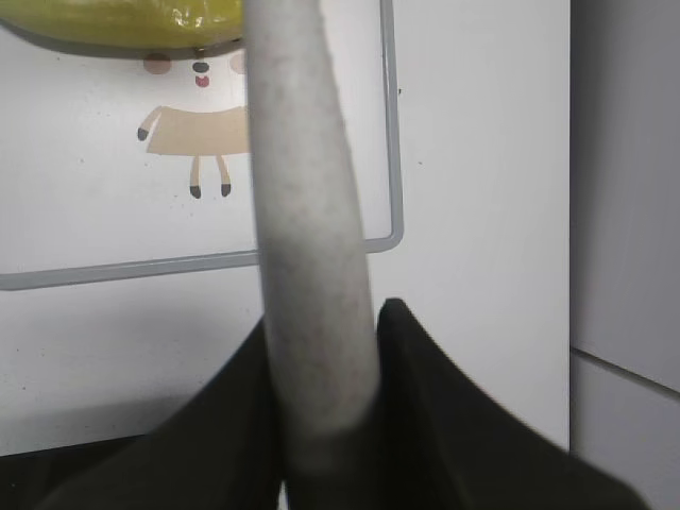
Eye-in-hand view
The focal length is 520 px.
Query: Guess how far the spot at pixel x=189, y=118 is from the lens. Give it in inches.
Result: 10.9 inches.
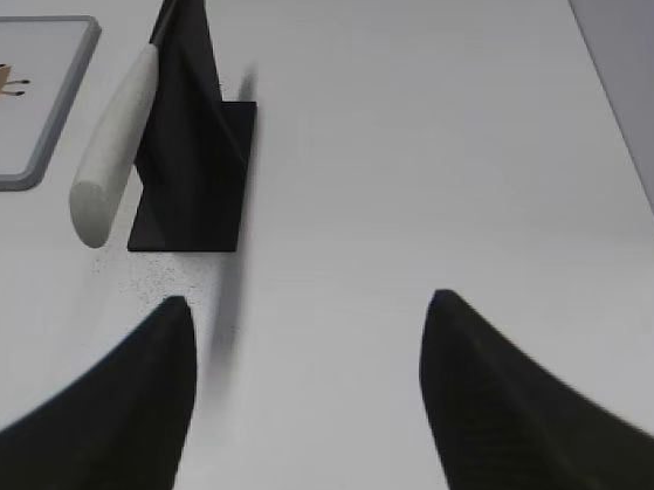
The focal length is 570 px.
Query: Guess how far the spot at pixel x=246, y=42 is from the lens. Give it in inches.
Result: 21.9 inches.
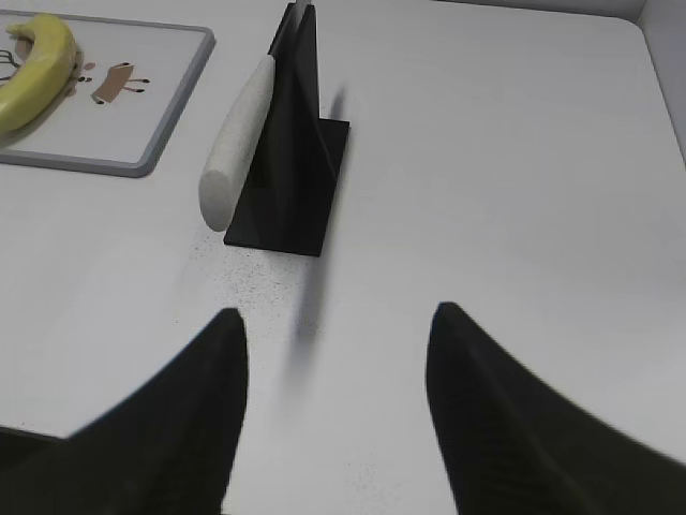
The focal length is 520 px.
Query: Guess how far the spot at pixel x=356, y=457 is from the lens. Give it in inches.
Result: 12.8 inches.
